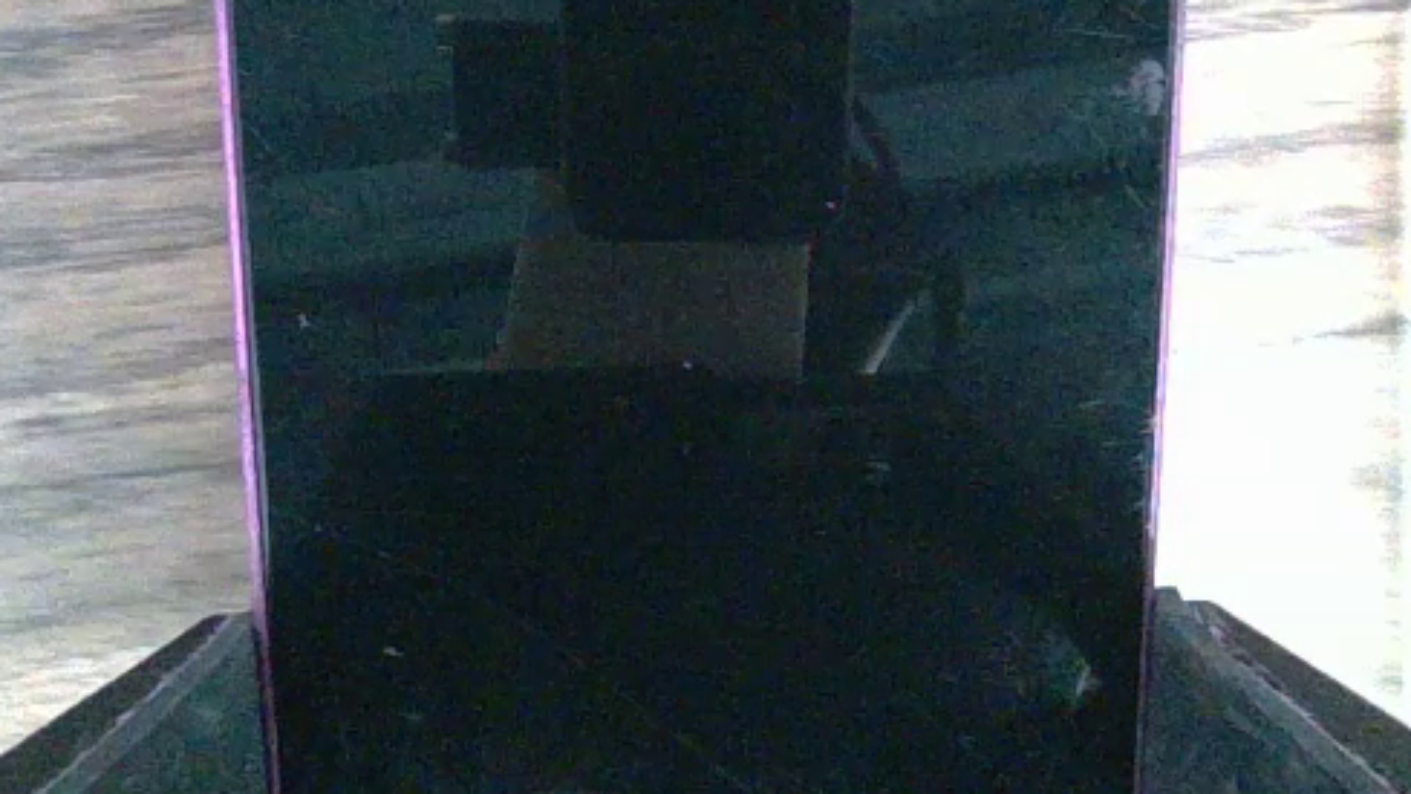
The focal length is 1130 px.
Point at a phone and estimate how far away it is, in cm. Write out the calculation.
Location: (618, 616)
Edge pixels: (243, 378), (1158, 372)
Size in the image = sqrt((1158 - 243)**2 + (378 - 372)**2) = 915 px
True size ~ 7.0 cm
Distance from the camera = focal length * true size / size in the image = 1130 * 7.0 / 915 = 8.6 cm
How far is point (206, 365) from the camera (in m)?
0.109
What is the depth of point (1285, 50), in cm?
10.9
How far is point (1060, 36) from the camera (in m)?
0.084
